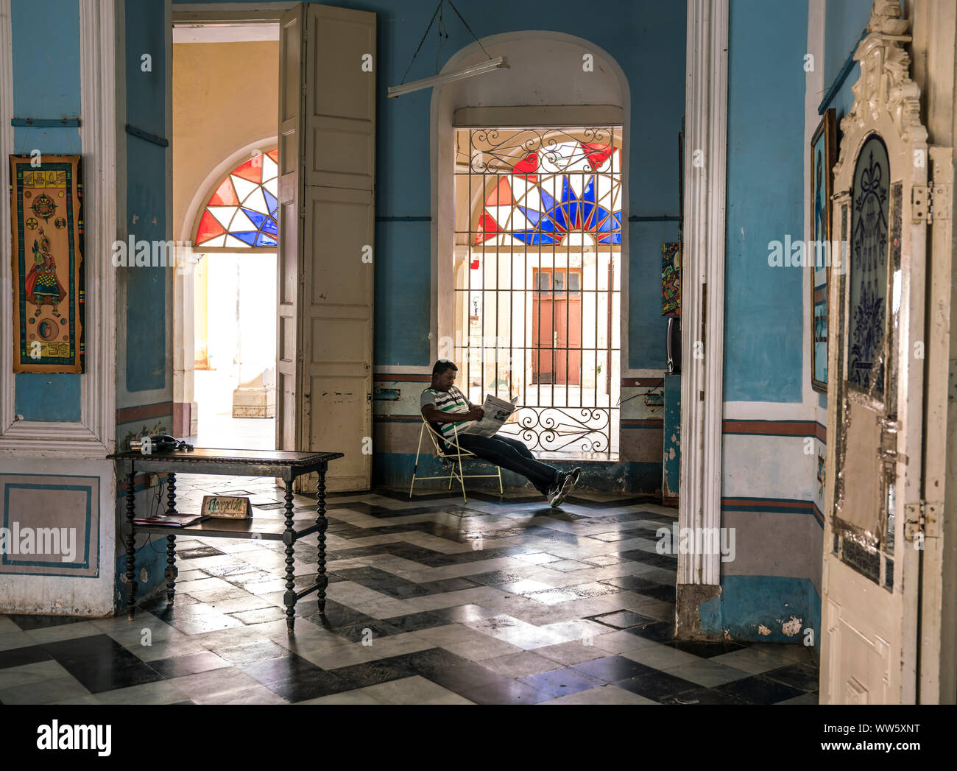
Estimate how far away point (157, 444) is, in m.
5.020
